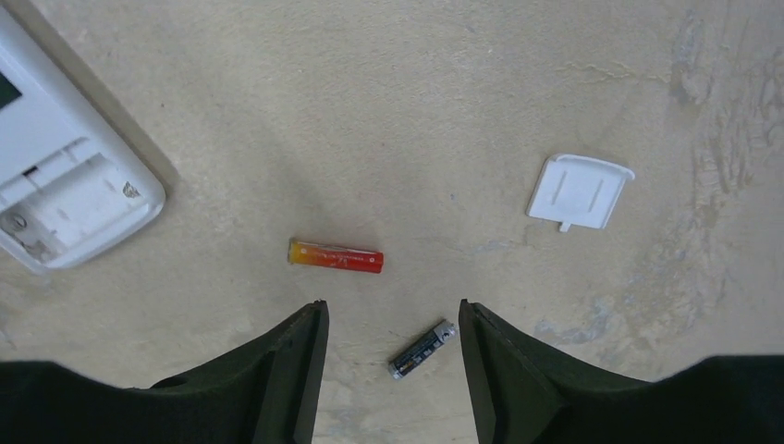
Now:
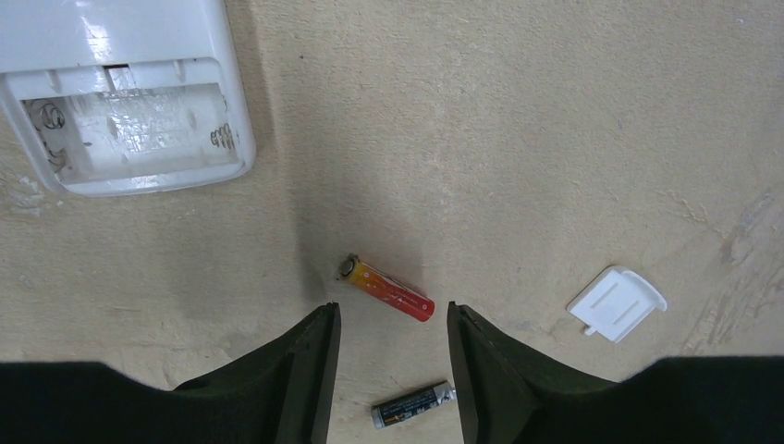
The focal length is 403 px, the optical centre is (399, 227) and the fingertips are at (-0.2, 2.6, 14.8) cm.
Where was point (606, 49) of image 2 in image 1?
out of view
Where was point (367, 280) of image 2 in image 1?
[309, 255]
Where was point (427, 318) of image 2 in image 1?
[382, 268]
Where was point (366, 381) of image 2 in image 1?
[370, 342]
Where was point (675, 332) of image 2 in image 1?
[673, 195]
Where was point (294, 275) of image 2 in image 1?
[255, 272]
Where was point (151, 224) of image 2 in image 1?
[129, 272]
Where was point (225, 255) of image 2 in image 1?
[193, 276]
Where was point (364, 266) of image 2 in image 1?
[301, 245]
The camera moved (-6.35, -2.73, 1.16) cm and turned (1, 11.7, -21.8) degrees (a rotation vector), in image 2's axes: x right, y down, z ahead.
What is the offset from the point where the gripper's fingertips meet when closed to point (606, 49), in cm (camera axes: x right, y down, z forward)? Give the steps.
Match in image 1: out of view, so can't triangulate
Depth: about 14.0 cm
Right of the camera: about 7.3 cm
Down from the camera: about -6.3 cm
Offset = (right, down, depth) - fingertips = (7.3, -6.3, 14.0) - (-0.2, 2.6, 14.8) = (7.5, -8.9, -0.8) cm
Is that point where the fingertips would close? no
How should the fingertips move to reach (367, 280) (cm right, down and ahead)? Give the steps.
Match in image 1: (309, 255)
Lens distortion: small
With the camera's turn undone = (309, 255) rotated by (-1, -11.7, 21.8) degrees = (213, 210)
Parallax in x = 213 - 367 = -154 px
Pixels from centre = 213 - 399 = -186 px
Depth = (focal length * move right - pixels from centre * move ahead) / parallax = (403 * (-6.35) - (-186) * 1.16) / (-154) = (-2559.05 - (-215.76)) / (-154) = -2343.29 / (-154) = 15.2 cm
Right of the camera = (x - centre x) * depth / focal length = (367 - 399) * 15.2 / 403 = -1.2 cm
Down from the camera = (y - centre y) * depth / focal length = (280 - 227) * 15.2 / 403 = 2.0 cm
Offset = (right, down, depth) - fingertips = (-1.2, 2.0, 15.2) - (-0.2, 2.6, 14.8) = (-1.0, -0.6, 0.4) cm
Is that point where the fingertips would close? maybe
